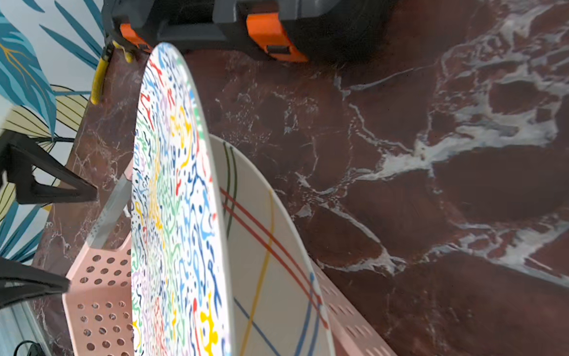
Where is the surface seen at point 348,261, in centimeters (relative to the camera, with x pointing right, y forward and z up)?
(4.6, 25.3, -5.9)

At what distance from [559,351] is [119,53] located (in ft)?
2.00

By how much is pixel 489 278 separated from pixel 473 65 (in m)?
0.13

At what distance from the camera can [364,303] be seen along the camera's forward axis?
0.782 feet

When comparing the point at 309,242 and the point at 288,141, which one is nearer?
the point at 309,242

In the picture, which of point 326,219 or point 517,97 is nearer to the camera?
point 517,97

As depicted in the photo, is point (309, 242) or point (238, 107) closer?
point (309, 242)

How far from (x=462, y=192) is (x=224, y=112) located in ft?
0.77

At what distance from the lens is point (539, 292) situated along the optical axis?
0.20 meters

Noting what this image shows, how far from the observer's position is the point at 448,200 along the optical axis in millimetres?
232

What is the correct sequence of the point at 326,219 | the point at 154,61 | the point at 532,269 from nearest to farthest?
the point at 154,61 < the point at 532,269 < the point at 326,219

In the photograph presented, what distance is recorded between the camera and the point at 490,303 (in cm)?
20.6

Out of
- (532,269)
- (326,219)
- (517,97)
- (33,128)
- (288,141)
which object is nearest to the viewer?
(532,269)

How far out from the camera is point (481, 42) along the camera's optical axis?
24.8 centimetres

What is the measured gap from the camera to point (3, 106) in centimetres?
18.6

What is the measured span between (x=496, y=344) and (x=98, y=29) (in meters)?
0.73

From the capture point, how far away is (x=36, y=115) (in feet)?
1.85

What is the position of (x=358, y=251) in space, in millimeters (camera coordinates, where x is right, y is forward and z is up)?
(52, 251, -51)

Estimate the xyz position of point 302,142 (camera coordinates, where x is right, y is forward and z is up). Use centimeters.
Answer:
(1.3, 30.0, 2.8)

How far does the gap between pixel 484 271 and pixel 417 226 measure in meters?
0.04

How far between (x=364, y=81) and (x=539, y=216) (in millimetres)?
144

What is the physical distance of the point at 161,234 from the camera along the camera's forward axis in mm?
161

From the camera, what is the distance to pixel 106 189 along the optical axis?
45.8 cm
